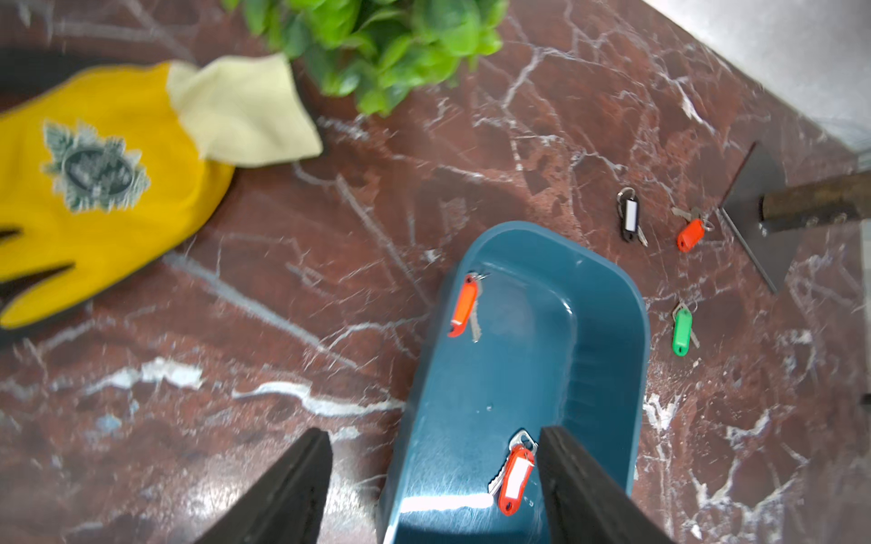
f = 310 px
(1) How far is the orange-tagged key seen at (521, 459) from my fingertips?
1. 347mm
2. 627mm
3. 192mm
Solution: 3.
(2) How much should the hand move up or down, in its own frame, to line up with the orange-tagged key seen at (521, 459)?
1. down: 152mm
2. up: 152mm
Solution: 1.
